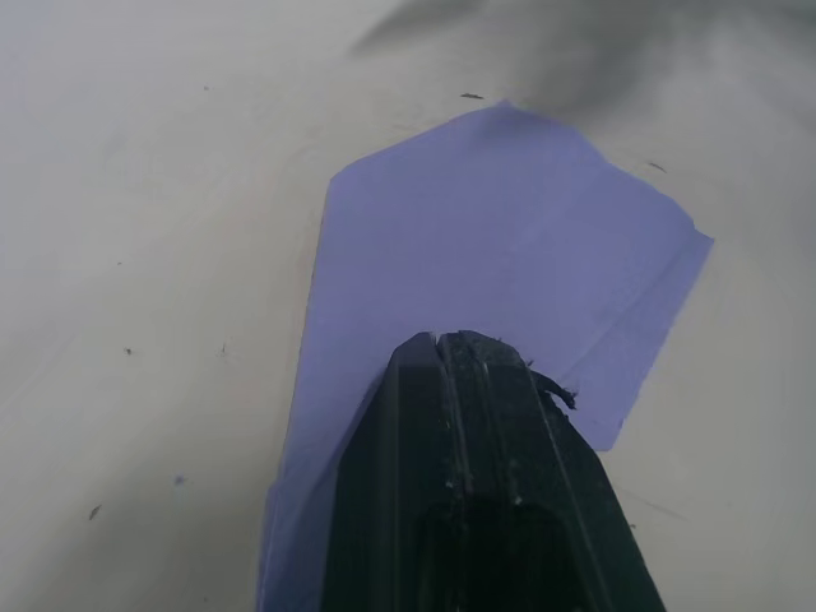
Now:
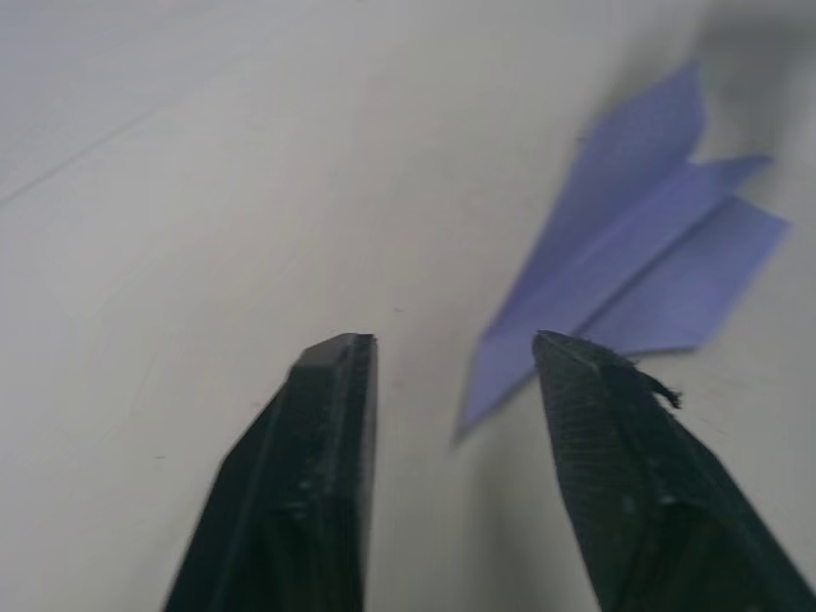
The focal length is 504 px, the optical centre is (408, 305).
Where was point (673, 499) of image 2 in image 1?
on the gripper
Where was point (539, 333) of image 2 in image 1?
on the gripper
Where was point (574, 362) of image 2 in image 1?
on the gripper
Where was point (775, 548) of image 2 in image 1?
on the gripper
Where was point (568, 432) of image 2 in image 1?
on the gripper
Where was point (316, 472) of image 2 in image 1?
on the gripper
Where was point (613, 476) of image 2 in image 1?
on the gripper
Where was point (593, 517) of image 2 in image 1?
on the gripper
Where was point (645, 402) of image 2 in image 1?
on the gripper
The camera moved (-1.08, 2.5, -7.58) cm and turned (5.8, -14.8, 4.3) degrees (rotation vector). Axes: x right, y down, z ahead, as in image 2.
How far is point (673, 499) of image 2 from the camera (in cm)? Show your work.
Match in image 1: it moves with the camera, so can't triangulate
Estimated depth ~ 5.7 cm
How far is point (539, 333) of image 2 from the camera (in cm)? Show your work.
Match in image 1: it moves with the camera, so can't triangulate
Estimated depth ~ 9.5 cm
